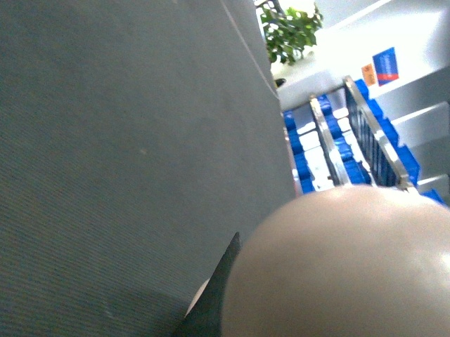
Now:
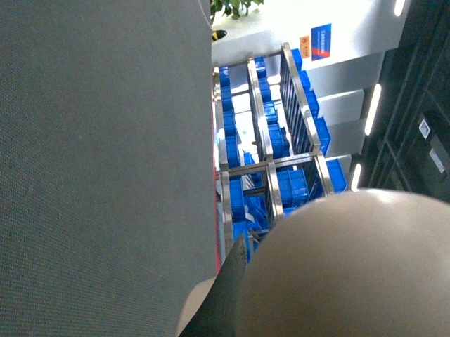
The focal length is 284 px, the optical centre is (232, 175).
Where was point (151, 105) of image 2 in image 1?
[248, 223]
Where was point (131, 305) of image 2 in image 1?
out of view
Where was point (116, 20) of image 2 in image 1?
[213, 162]
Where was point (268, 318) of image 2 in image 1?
on the gripper
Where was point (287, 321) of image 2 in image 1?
on the gripper
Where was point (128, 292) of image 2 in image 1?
out of view
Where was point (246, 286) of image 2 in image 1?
on the gripper
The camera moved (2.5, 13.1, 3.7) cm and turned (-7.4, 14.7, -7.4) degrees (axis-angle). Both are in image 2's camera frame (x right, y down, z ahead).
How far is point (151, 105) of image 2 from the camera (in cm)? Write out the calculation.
Same point in image 1: (248, 223)
Lens distortion: small
With the camera's turn undone = (248, 223) rotated by (7.4, -14.7, 7.4) degrees = (171, 183)
Shift in y = 183 - 105 = 78 px
Pixels from centre = 183 - 175 = 8 px
Depth = (focal length * move down - pixels from centre * move ahead) / shift = (284 * 13.1 - 8 * 3.7) / 78 = (3720.4 - 29.6) / 78 = 3690.8 / 78 = 47.3 cm
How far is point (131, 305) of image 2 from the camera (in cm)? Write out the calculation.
Same point in image 1: out of view, so can't triangulate
Depth: about 31.1 cm
